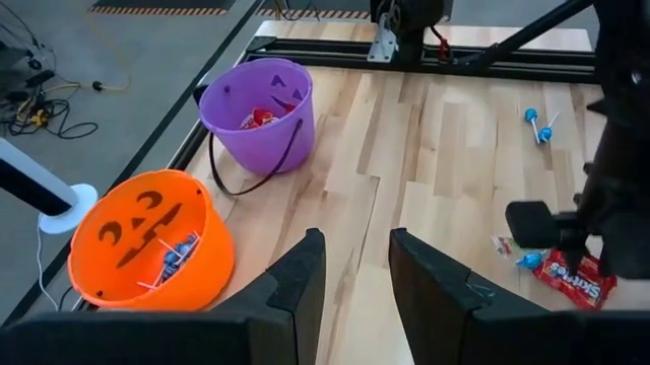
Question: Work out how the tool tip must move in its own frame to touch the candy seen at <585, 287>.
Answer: Right by 30.8 centimeters, then down by 20.1 centimeters, then forward by 24.0 centimeters

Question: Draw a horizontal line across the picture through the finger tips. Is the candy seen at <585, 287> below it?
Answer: Yes

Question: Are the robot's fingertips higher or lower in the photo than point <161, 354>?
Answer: Higher

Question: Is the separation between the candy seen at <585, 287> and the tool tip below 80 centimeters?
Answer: Yes

